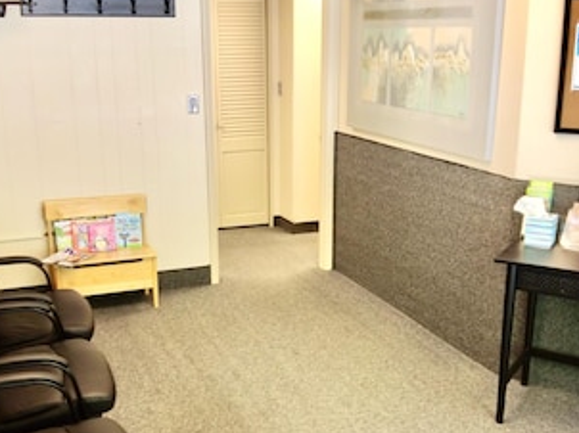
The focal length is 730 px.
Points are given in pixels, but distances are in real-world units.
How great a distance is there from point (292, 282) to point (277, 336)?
0.98 metres

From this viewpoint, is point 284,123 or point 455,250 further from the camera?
point 284,123

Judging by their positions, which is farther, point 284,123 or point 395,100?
point 284,123

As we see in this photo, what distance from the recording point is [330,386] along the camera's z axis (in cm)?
362

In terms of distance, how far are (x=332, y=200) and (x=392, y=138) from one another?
37.1 inches

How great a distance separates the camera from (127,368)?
12.5ft

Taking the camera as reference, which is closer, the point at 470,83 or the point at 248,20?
the point at 470,83

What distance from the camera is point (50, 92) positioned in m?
4.53

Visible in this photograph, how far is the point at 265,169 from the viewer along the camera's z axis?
6.61 metres

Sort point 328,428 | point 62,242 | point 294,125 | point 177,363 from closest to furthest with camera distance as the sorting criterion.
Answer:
point 328,428, point 177,363, point 62,242, point 294,125

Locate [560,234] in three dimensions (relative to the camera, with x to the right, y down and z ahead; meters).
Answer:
(1.23, 0.09, 3.33)

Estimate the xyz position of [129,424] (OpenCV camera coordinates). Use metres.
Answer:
(-0.73, 0.95, 3.25)

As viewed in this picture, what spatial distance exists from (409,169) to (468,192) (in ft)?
1.95

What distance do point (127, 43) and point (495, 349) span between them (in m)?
2.89

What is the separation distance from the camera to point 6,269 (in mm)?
4663

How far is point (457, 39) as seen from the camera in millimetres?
3842

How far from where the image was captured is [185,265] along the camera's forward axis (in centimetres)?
509

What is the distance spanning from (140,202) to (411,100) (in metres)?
1.86

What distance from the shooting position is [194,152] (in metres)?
4.95

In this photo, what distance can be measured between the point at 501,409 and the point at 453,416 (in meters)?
0.22

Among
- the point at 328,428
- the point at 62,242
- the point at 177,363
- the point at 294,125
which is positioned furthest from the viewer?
the point at 294,125

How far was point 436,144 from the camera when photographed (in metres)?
4.08

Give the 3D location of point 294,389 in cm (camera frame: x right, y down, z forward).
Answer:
(2, 87, 359)
